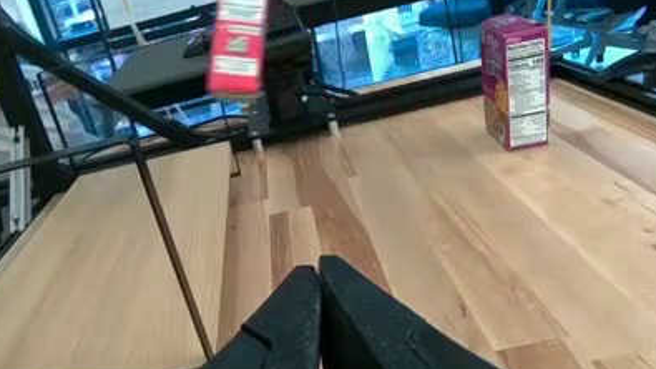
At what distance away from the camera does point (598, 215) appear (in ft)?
1.465

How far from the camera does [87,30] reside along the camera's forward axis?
3.212m

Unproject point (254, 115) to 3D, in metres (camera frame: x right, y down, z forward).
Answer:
(-0.112, -0.104, 0.805)

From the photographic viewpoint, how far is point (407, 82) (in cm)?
84.7

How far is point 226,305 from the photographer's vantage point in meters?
0.422

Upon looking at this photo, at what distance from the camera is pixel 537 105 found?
0.566 metres

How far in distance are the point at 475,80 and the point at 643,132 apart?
266mm

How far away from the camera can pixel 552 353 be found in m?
0.325

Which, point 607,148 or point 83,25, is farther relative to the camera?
point 83,25

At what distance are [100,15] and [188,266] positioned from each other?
326.3 centimetres

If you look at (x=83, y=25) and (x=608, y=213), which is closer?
(x=608, y=213)

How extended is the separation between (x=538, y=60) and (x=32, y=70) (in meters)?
0.628

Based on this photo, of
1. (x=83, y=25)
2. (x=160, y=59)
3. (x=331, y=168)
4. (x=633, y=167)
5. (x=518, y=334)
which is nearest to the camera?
(x=518, y=334)

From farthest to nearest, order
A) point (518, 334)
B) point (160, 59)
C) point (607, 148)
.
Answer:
point (160, 59) > point (607, 148) > point (518, 334)

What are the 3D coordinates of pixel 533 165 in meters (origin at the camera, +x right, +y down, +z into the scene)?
(0.196, -0.018, 0.545)

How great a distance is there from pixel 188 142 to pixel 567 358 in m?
0.560

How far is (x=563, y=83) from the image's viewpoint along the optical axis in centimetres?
74.5

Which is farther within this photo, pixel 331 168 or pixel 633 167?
pixel 331 168

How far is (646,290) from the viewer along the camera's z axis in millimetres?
360

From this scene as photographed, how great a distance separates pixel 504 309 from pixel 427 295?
5.2cm

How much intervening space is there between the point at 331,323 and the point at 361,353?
14 mm

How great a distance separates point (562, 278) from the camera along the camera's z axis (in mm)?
384

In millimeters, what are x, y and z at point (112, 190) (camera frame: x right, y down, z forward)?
(-248, 7, 594)
